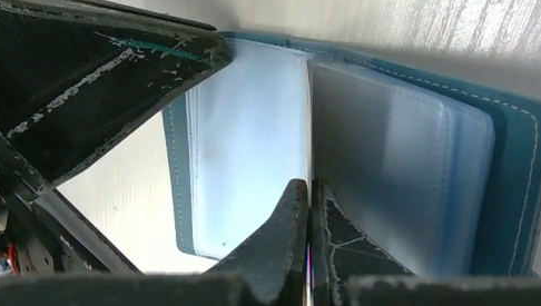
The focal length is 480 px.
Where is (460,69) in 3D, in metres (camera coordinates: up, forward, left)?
(0.024, 0.130, -0.054)

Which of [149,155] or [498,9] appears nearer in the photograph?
[498,9]

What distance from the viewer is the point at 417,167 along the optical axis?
14.0 centimetres

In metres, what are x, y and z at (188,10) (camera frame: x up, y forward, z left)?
(0.060, 0.205, 0.034)

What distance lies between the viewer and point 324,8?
0.514 ft

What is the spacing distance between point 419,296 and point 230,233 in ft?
0.606

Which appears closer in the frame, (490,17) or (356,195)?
(490,17)

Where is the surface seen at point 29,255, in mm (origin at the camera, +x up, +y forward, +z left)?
(-86, 430, 203)

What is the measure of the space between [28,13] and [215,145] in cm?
8.3

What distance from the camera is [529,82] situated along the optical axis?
118mm

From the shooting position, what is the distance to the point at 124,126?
17.6 cm

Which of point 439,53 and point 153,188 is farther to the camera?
point 153,188

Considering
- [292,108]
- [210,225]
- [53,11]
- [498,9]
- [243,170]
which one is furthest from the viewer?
[210,225]

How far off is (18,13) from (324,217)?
0.364ft

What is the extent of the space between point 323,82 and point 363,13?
25 millimetres

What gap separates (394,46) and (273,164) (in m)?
0.066

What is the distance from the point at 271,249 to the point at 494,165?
74 millimetres

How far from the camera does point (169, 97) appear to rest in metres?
0.179

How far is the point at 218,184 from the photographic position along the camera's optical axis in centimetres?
20.8

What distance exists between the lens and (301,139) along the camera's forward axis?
172 mm

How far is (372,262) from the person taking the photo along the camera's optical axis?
0.273 ft

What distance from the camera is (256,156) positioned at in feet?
0.620

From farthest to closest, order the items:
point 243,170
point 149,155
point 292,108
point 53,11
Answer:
point 149,155 → point 243,170 → point 292,108 → point 53,11
